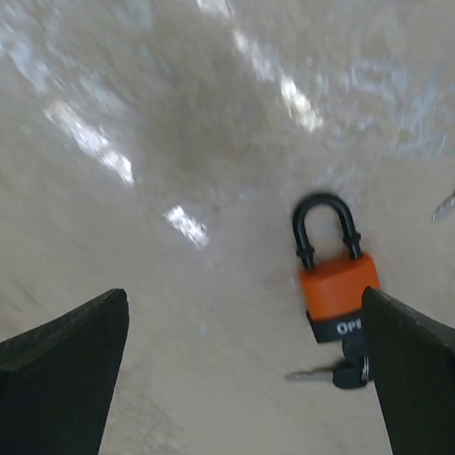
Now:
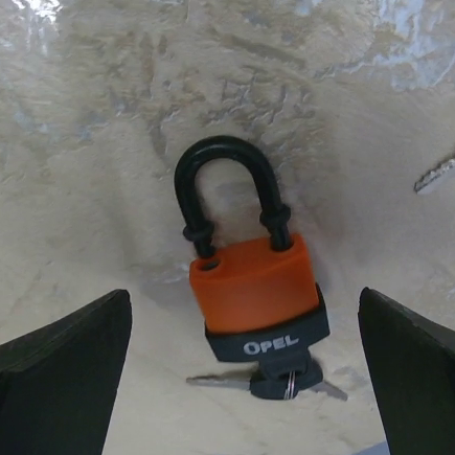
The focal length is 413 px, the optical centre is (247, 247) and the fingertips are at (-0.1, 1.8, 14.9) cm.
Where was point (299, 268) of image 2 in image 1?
[367, 271]
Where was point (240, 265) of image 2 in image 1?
[331, 271]
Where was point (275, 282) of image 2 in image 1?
[353, 280]
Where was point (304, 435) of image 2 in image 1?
[373, 434]
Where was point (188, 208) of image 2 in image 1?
[301, 235]
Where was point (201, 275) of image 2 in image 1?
[307, 279]
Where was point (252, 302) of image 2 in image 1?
[339, 295]
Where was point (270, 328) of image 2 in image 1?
[351, 313]
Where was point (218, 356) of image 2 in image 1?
[317, 338]
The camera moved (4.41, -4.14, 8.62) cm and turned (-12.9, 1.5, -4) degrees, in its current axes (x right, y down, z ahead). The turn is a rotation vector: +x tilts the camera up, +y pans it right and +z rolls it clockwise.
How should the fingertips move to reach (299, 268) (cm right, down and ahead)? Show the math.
Same point in image 1: (367, 271)
Lens distortion: small
Without the rotation = (367, 271) rotated by (12.9, -1.5, 4) degrees = (358, 186)
Disparity in y = 186 - 268 = -82 px
Pixels from centre = 186 - 247 = -61 px
Depth = (focal length * move down - pixels from centre * move ahead) / disparity = (413 * (-4.14) - (-61) * 8.62) / (-82) = (-1709.82 - (-525.82)) / (-82) = -1184 / (-82) = 14.4 cm
Right of the camera = (x - centre x) * depth / focal length = (299 - 247) * 14.4 / 413 = 1.8 cm
Down from the camera = (y - centre y) * depth / focal length = (268 - 247) * 14.4 / 413 = 0.7 cm
Offset = (right, down, depth) - fingertips = (1.8, 0.7, 14.4) - (-0.1, 1.8, 14.9) = (1.9, -1.1, -0.5) cm
Between the fingers? maybe
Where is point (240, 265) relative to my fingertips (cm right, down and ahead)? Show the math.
Same point in image 1: (331, 271)
Lens distortion: small
Without the rotation = (331, 271) rotated by (12.9, -1.5, 4) degrees = (322, 183)
Disparity in x = 322 - 240 = 82 px
Pixels from centre = 322 - 247 = 75 px
Depth = (focal length * move right - pixels from centre * move ahead) / disparity = (413 * 4.41 - 75 * 8.62) / 82 = (1821.33 - 646.5) / 82 = 1174.83 / 82 = 14.3 cm
Right of the camera = (x - centre x) * depth / focal length = (240 - 247) * 14.3 / 413 = -0.2 cm
Down from the camera = (y - centre y) * depth / focal length = (265 - 247) * 14.3 / 413 = 0.6 cm
Offset = (right, down, depth) - fingertips = (-0.2, 0.6, 14.3) - (-0.1, 1.8, 14.9) = (-0.1, -1.2, -0.6) cm
Between the fingers? maybe
